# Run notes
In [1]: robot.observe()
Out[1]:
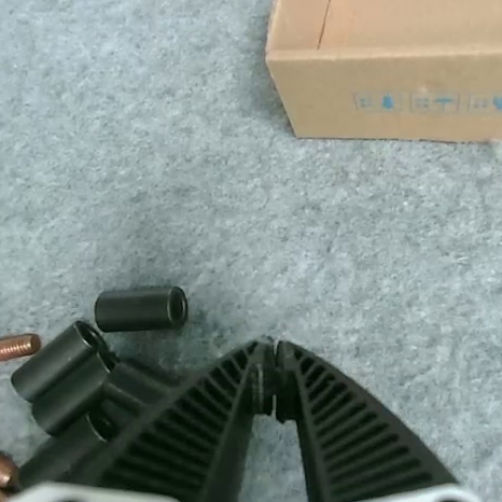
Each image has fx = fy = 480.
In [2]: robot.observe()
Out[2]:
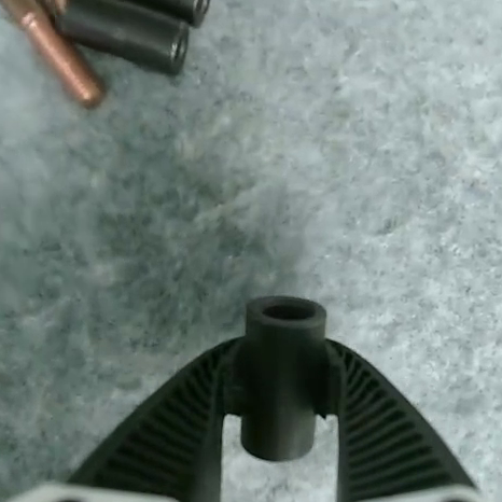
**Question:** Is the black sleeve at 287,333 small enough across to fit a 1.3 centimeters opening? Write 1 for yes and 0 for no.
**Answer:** 0

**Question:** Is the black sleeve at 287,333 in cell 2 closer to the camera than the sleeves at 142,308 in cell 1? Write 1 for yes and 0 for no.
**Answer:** 1

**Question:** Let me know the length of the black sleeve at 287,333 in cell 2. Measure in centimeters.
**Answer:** approximately 3.8 centimeters

